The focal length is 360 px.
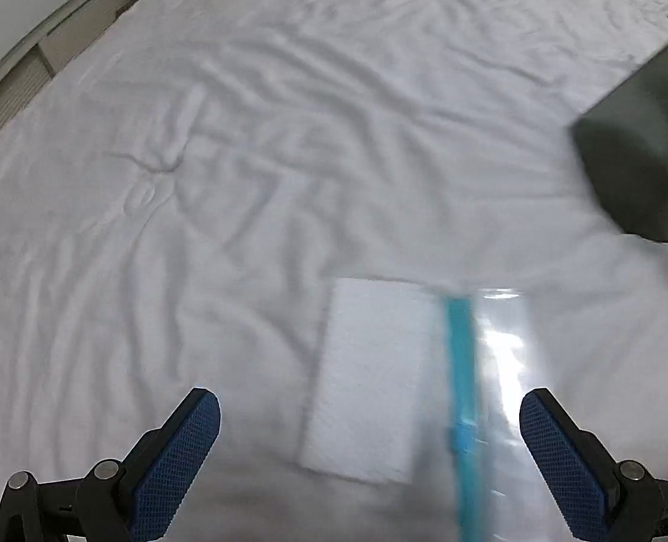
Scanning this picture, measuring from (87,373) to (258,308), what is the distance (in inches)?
4.74

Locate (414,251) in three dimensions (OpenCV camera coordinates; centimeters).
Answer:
(4.1, -1.0, 18.2)

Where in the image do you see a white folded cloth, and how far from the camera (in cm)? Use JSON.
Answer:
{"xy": [364, 381], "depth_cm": 15.4}

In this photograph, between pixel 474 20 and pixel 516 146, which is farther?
pixel 474 20

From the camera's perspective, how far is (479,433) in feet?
0.45

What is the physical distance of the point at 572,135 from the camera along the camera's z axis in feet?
0.70

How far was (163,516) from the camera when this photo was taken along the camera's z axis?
6.5 cm

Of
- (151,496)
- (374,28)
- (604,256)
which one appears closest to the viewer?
(151,496)

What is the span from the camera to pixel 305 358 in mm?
168

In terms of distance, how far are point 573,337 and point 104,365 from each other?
0.26m

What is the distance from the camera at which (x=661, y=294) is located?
0.497ft

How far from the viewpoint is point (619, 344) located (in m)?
0.14

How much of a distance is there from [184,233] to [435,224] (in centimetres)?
15.2

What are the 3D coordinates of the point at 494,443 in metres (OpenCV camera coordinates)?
(0.068, 0.074, 0.134)

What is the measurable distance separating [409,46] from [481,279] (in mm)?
236

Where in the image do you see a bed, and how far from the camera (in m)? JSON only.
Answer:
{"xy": [305, 127], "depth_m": 0.235}

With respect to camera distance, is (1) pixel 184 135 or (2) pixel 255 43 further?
(2) pixel 255 43

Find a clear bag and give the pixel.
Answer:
(500,364)

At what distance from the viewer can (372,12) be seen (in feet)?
1.07

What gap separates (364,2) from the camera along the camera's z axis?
344mm
